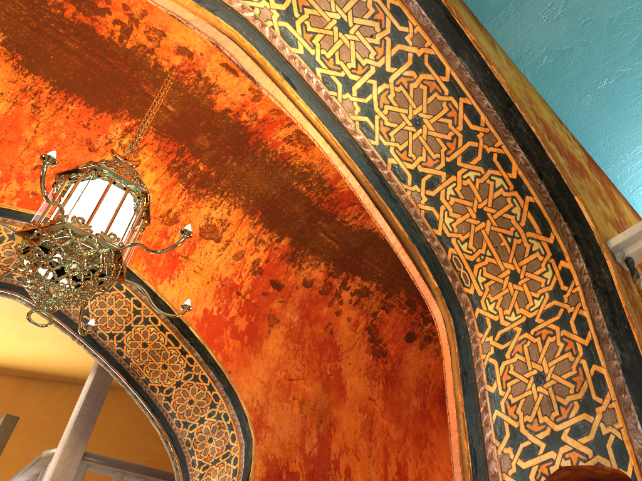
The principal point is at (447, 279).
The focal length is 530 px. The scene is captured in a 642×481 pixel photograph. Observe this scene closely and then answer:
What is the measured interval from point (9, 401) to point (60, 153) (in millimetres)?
9540

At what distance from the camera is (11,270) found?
276 cm

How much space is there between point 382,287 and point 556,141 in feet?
10.4

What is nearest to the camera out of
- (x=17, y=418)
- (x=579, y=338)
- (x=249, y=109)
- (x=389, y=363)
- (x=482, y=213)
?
(x=579, y=338)

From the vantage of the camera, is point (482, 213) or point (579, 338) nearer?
point (579, 338)

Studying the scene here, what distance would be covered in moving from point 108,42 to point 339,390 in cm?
353

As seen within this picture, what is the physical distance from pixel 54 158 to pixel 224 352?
252 cm

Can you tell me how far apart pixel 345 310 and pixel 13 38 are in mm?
3465

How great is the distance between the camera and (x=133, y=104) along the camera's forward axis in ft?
13.9

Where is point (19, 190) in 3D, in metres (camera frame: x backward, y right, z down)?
(-3.87, -3.13, -0.64)

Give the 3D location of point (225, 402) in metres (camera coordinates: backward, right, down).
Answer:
(-4.57, -1.90, 1.06)

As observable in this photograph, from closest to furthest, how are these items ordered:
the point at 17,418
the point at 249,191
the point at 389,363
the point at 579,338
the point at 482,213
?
the point at 579,338, the point at 482,213, the point at 249,191, the point at 389,363, the point at 17,418

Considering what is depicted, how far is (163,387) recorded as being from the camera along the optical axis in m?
4.81

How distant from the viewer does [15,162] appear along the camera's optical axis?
3873mm

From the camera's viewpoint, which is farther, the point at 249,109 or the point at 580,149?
the point at 249,109

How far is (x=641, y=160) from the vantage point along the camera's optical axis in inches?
166

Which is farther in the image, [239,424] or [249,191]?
[249,191]

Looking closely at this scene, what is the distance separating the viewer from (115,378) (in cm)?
498

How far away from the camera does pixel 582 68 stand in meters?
3.61

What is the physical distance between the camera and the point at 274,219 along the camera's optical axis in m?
5.12

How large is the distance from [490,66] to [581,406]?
1.92 meters

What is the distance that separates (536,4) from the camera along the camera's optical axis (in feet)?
10.7

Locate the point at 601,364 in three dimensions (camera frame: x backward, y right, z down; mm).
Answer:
(-2572, 738, 412)
